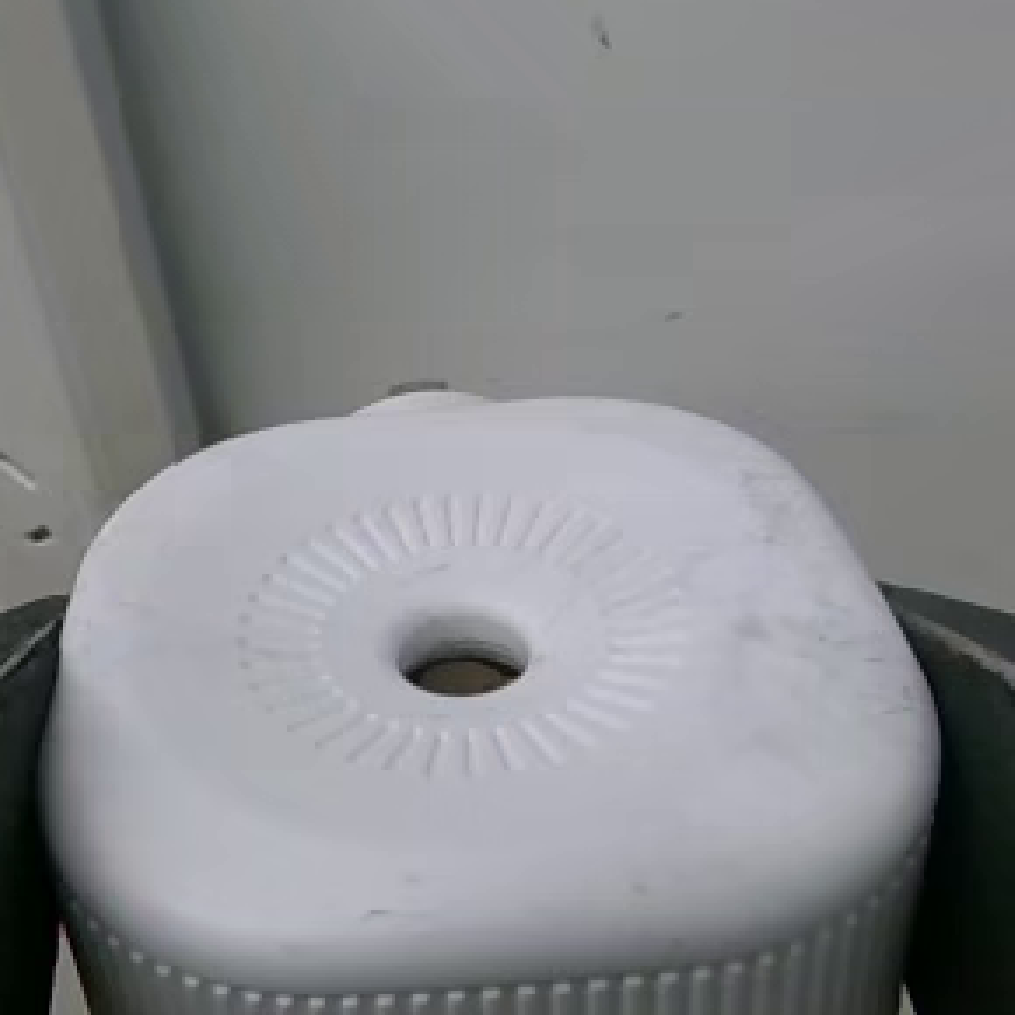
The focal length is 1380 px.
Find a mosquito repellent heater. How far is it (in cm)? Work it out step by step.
Position in the image: (495, 750)
Endpoints: (61, 862), (918, 862)
Size in the image = 918 - 61 = 857 px
Physical size ≈ 4.7 cm
Distance = focal length · physical size / size in the image = 1380 · 4.7 / 857 = 7.6 cm
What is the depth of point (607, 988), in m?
0.069
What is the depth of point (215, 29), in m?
0.201
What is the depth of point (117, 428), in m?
0.208
